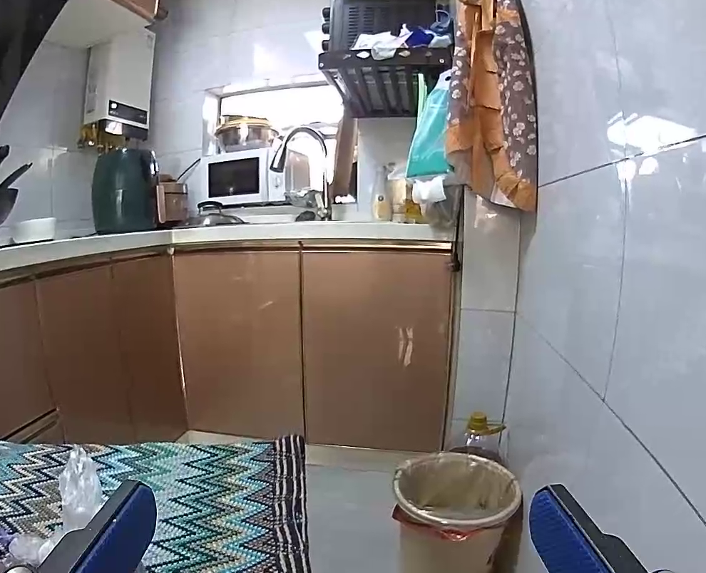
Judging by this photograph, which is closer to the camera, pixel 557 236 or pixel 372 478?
pixel 557 236

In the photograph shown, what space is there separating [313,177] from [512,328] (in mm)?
1118

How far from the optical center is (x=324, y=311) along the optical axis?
132.6 centimetres

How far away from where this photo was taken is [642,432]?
1.196 feet

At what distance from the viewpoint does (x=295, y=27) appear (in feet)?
5.95

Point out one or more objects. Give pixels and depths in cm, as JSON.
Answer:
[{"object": "zigzag cloth", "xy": [220, 514], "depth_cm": 45.4}, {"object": "kitchen counter", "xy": [120, 243], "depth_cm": 109.6}]

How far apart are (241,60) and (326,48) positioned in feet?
2.47

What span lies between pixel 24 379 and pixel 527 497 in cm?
109.4

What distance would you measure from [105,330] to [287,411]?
2.117ft

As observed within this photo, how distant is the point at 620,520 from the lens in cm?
36.8

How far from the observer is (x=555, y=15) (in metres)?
0.62

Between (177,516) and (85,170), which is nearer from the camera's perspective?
(177,516)

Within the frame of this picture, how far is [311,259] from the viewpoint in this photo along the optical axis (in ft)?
4.30

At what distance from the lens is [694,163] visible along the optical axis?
293 millimetres

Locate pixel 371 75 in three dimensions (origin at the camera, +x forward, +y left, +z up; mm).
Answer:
(1295, -59, 679)

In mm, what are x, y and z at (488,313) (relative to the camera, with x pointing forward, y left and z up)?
(1074, -342, -63)

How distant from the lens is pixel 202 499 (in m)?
0.48

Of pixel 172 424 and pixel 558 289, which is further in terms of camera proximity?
pixel 172 424
